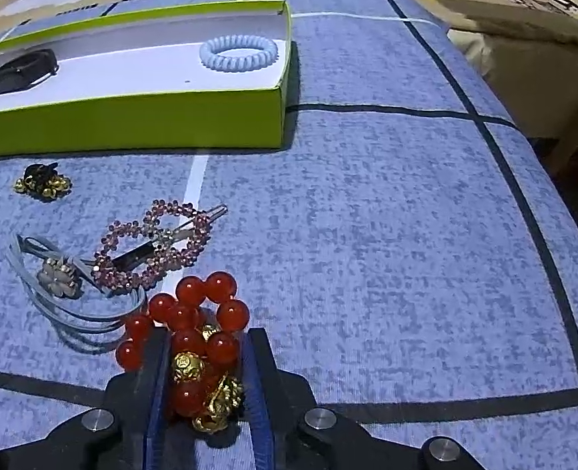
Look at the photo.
what is distance of the blue cloth at [407, 225] to the camera
1) 25.6 centimeters 2) 16.7 centimeters
Answer: 2) 16.7 centimeters
Tell me which of the spot at pixel [35, 449] and the spot at pixel [479, 227] is more distant from the lens.
1) the spot at pixel [479, 227] 2) the spot at pixel [35, 449]
Answer: 1) the spot at pixel [479, 227]
How far away does the spot at pixel [445, 283] sit from the point where this was shot?
1) 5.7 centimeters 2) 9.2 centimeters 3) 3.5 centimeters 4) 14.7 centimeters
Answer: 4) 14.7 centimeters
If I'm looking through this camera, how far away is the spot at pixel [185, 295]?
1) 25.8 centimeters 2) 2.5 centimeters 3) 11.9 centimeters 4) 5.5 centimeters
Answer: 3) 11.9 centimeters
Verify: the spot at pixel [59, 186] has smaller depth from the camera than the spot at pixel [6, 93].
1) No 2) Yes
Answer: 2) Yes
How distant is the blue cloth at [407, 225] from the spot at pixel [6, 93]?
1) 31.8 centimeters 2) 62.1 centimeters 3) 121.0 centimeters 4) 236.0 centimeters
Answer: 1) 31.8 centimeters
